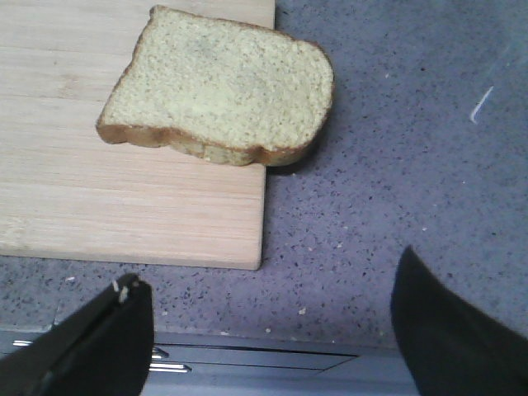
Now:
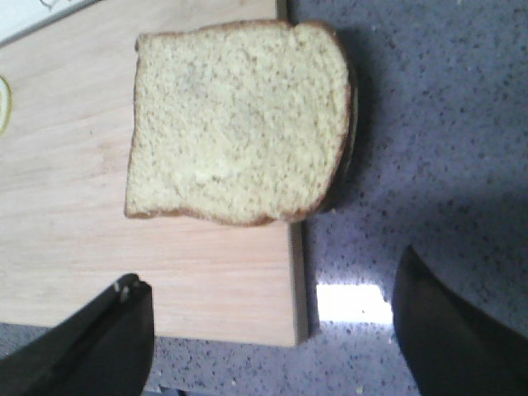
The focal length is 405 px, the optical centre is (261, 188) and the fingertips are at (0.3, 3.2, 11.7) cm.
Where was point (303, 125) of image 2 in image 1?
[298, 96]
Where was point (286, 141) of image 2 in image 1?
[283, 102]
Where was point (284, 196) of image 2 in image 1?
[277, 136]
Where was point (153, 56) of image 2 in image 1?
[167, 22]
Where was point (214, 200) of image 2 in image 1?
[209, 128]
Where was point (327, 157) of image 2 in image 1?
[314, 119]
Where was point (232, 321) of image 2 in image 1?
[191, 239]
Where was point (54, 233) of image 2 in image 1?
out of view
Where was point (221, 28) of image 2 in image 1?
[238, 24]
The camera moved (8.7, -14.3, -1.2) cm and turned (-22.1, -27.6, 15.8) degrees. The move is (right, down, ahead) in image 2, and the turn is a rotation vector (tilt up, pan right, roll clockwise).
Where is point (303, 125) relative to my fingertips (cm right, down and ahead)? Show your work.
In image 1: (298, 96)
Lens distortion: small
Corrected for the turn = (298, 96) rotated by (22.1, 27.6, -15.8) degrees = (488, -179)
Disparity in y = -179 - 125 = -304 px
Pixels from centre = -179 - 188 = -367 px
Depth = (focal length * move down - pixels from centre * move ahead) / disparity = (405 * (-14.3) - (-367) * (-1.2)) / (-304) = (-5791.5 - 440.4) / (-304) = -6231.9 / (-304) = 20.5 cm
Right of the camera = (x - centre x) * depth / focal length = (303 - 261) * 20.5 / 405 = 2.1 cm
Down from the camera = (y - centre y) * depth / focal length = (125 - 188) * 20.5 / 405 = -3.2 cm
Offset = (right, down, depth) - fingertips = (2.1, -3.2, 20.5) - (0.3, 3.2, 11.7) = (1.8, -6.4, 8.8) cm
Between the fingers? no
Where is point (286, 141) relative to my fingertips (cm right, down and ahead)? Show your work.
In image 1: (283, 102)
Lens distortion: small
Corrected for the turn = (283, 102) rotated by (22.1, 27.6, -15.8) degrees = (466, -157)
Disparity in y = -157 - 141 = -298 px
Pixels from centre = -157 - 188 = -345 px
Depth = (focal length * move down - pixels from centre * move ahead) / disparity = (405 * (-14.3) - (-345) * (-1.2)) / (-298) = (-5791.5 - 414) / (-298) = -6205.5 / (-298) = 20.8 cm
Right of the camera = (x - centre x) * depth / focal length = (286 - 261) * 20.8 / 405 = 1.3 cm
Down from the camera = (y - centre y) * depth / focal length = (141 - 188) * 20.8 / 405 = -2.4 cm
Offset = (right, down, depth) - fingertips = (1.3, -2.4, 20.8) - (0.3, 3.2, 11.7) = (1.0, -5.6, 9.1) cm
Between the fingers? no
